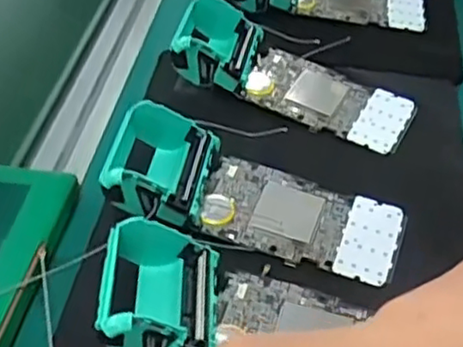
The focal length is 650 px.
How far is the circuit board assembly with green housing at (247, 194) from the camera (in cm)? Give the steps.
Edge pixels: (112, 145), (394, 267)
Physical size ≈ 19.3 cm
Size in pixels = √((394 − 112)² + (267 − 145)²) = 307 px
Distance = focal length × physical size ÷ size in pixels = 650 × 19.3 ÷ 307 = 40.9 cm
